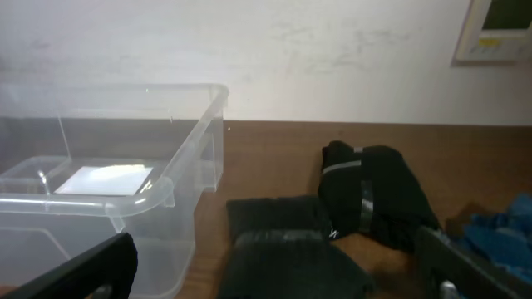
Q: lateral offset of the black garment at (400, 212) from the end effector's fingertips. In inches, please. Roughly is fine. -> Right by 6 in.
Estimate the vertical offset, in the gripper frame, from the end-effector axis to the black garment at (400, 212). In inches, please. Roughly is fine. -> Down by 4 in.
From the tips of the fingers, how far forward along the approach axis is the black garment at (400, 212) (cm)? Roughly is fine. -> 17 cm.
